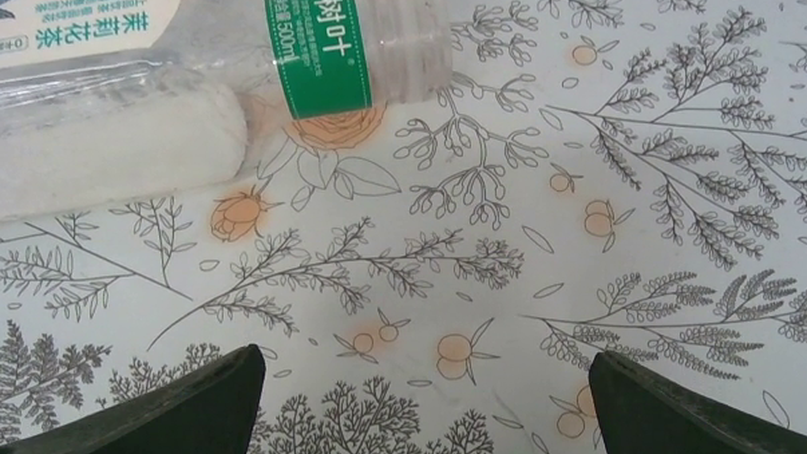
A sideways reach starts at the white-and-green label near (x=313, y=22) and ends at the labelled bottle near (x=131, y=74). Which image direction is that, right or left?
Options: right | left
left

If the labelled bottle near (x=131, y=74) were pushed directly away from the white-and-green label near (x=313, y=22), would it move to the right or left in the image?
Options: right | left
left

